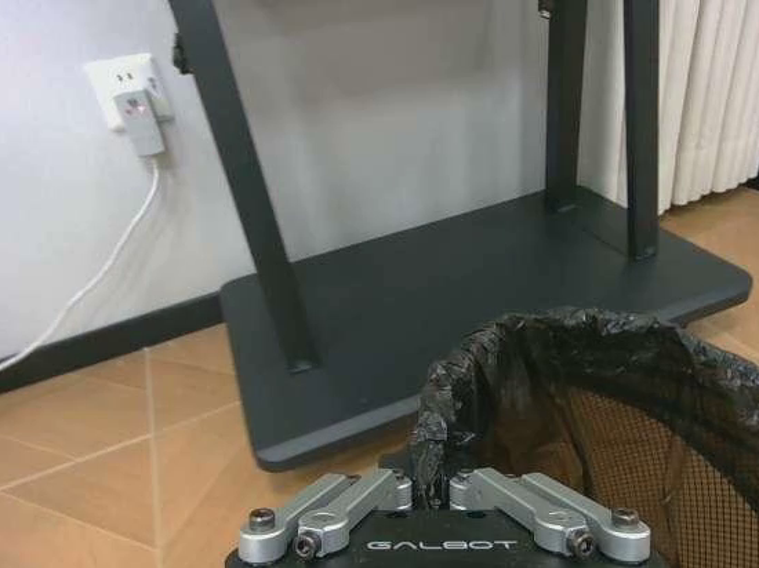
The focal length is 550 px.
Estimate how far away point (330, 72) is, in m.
0.833
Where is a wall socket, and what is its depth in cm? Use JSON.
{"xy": [113, 76], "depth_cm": 72.1}
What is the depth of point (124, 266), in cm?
86.5
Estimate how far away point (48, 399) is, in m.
0.864
